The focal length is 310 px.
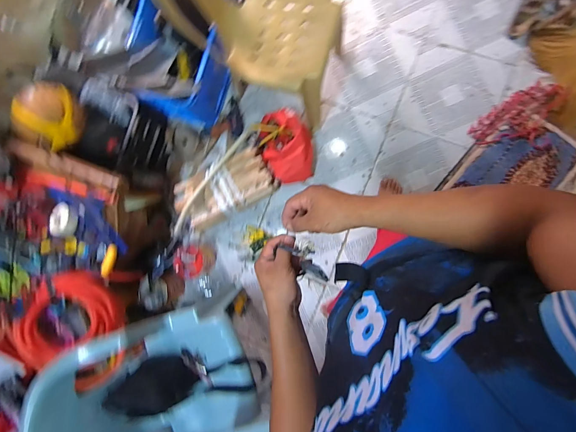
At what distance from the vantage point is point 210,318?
1.134m

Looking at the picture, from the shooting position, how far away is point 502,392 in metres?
0.184

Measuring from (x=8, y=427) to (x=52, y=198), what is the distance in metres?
0.865

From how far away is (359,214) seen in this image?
458mm

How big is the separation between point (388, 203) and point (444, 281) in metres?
0.126

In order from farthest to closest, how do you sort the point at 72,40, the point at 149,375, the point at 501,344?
the point at 72,40 → the point at 149,375 → the point at 501,344

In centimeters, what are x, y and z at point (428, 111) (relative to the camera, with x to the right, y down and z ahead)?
(63.2, -47.0, 142.2)

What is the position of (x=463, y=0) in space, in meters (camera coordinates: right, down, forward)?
(0.792, -0.975, 1.436)

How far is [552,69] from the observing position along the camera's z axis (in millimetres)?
1418

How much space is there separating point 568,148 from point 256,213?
137.8 cm

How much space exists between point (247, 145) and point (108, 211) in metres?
0.673

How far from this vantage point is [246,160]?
1.342m

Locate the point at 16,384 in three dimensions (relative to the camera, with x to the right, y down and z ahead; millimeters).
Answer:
(-1035, 641, 1134)

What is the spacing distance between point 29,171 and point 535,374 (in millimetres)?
1419

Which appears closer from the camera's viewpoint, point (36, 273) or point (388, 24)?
point (36, 273)

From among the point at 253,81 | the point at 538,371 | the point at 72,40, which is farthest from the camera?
the point at 72,40

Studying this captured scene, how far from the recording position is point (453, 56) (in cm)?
141.8

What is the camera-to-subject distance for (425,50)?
1436 millimetres

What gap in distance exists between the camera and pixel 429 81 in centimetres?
141.9

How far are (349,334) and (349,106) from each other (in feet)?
4.196

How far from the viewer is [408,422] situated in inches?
9.09

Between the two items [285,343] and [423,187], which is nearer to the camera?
[285,343]

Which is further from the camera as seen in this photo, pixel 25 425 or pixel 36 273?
pixel 36 273
